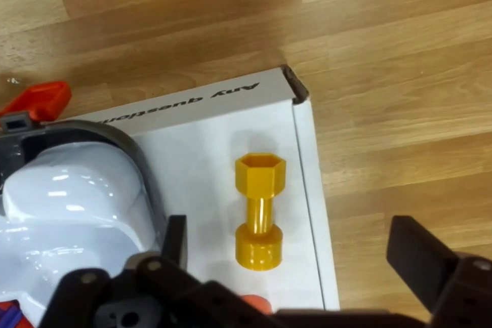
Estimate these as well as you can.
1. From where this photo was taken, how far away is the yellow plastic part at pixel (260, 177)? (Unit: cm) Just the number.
20.6
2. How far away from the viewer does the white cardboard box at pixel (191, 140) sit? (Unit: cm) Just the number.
22.5
